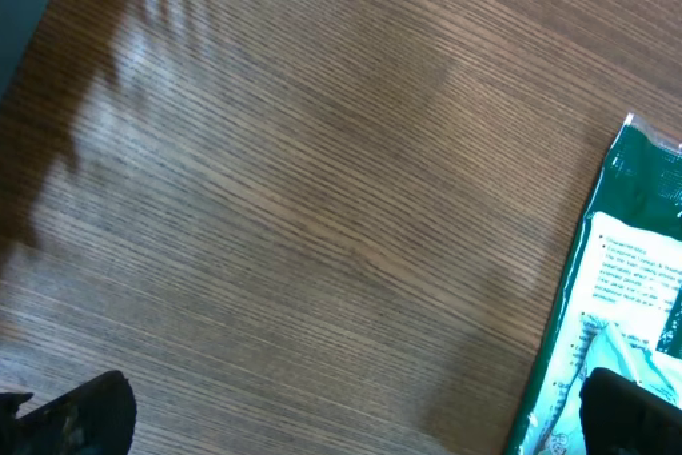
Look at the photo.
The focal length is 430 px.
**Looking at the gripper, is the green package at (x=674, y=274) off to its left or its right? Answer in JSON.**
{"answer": "right"}

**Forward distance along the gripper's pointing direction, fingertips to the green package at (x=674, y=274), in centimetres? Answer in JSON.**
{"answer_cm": 10.5}

